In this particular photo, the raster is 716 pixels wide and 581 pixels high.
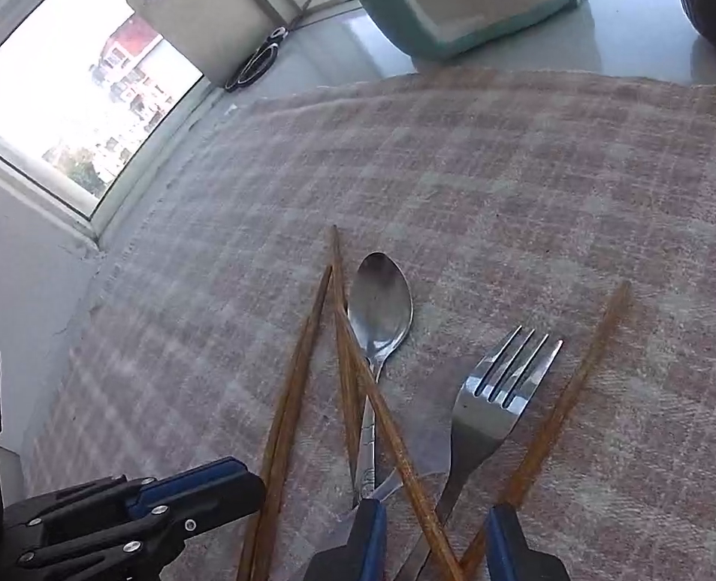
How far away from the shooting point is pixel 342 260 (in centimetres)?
25.8

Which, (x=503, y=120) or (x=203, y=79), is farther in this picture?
(x=203, y=79)

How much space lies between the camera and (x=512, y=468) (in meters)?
0.148

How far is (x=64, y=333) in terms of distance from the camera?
537 mm

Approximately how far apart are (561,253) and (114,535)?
210 millimetres

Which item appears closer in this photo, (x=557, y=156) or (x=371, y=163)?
(x=557, y=156)

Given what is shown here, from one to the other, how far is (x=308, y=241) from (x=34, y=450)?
1.487 feet

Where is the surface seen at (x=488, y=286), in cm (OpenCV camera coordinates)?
(5.6, -0.3, 19.5)

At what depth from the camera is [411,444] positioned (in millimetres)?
176

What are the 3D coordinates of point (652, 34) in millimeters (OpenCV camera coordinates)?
(185, -191, 235)

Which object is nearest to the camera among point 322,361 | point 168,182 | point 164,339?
point 322,361

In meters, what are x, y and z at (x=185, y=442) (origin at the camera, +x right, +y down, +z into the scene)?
(-0.109, 0.088, 0.261)

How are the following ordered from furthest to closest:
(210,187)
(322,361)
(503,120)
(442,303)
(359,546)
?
(210,187)
(503,120)
(322,361)
(442,303)
(359,546)

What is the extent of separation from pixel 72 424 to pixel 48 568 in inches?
13.24

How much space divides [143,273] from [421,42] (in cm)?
32.5

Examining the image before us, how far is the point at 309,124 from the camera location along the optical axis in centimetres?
38.3

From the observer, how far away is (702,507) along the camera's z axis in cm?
10.3

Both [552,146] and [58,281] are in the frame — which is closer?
[552,146]

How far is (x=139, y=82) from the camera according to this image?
1.961 ft

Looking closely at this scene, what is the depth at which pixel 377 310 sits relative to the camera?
0.707 feet

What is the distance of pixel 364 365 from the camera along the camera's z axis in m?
0.207

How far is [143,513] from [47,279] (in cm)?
49.9

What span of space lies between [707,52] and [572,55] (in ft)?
0.300
